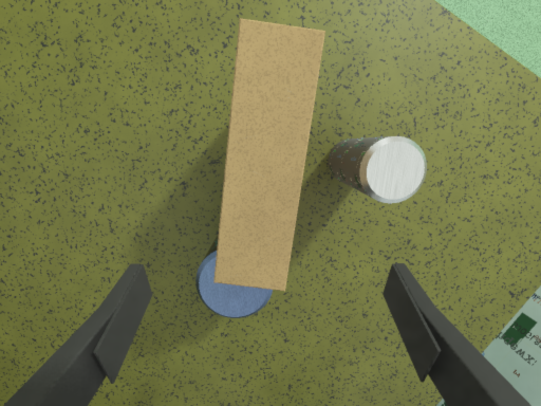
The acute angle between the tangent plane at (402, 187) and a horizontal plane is 0 degrees.
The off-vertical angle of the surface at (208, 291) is 90 degrees.
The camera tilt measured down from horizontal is 78 degrees.
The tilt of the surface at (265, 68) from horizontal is 0 degrees.
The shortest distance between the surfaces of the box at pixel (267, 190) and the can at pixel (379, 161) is 2 inches.
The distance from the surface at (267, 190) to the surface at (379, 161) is 4 inches.
